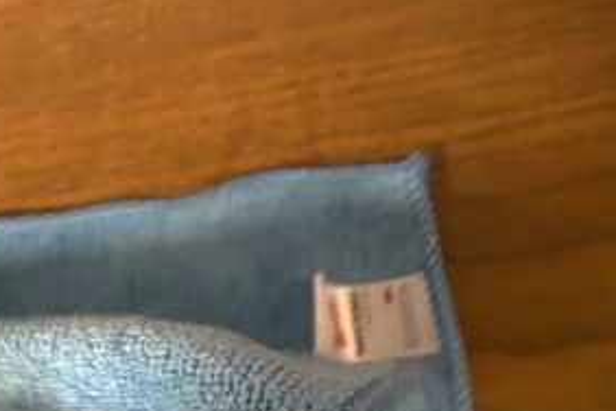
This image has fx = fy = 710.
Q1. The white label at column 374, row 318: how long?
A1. It's 3.1 centimetres long.

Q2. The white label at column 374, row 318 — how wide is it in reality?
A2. About 2.0 centimetres.

